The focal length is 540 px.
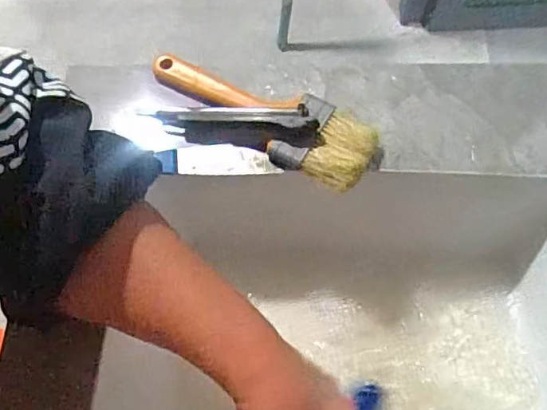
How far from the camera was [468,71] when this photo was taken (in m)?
0.42

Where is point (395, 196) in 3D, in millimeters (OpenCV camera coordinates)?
(104, -7, 463)

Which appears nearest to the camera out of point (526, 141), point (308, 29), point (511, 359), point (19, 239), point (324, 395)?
point (19, 239)

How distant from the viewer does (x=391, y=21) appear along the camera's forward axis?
1.46 meters

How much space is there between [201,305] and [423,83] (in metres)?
0.24

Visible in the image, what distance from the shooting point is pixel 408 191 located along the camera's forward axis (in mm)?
461

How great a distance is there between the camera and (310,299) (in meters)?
0.46

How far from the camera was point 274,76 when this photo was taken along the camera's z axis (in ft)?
1.38

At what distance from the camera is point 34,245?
265 millimetres

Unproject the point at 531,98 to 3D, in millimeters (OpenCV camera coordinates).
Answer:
(192, -79, 402)

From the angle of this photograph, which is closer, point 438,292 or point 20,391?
point 20,391

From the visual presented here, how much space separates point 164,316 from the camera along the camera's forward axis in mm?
273

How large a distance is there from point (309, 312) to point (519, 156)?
0.20 meters

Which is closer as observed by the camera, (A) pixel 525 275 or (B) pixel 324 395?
(B) pixel 324 395

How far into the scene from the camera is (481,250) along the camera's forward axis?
0.45 meters

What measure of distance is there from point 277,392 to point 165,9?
1532mm

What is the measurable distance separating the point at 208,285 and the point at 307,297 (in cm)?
18.5

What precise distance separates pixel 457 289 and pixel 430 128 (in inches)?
5.62

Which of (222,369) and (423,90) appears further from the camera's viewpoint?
(423,90)

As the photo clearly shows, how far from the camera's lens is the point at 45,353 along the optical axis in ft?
0.99

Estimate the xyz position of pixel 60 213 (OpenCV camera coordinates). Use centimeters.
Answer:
(-10.1, 0.4, 25.4)

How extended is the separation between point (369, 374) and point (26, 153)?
0.32 metres

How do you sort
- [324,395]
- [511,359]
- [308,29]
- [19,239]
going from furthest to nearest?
[308,29], [511,359], [324,395], [19,239]
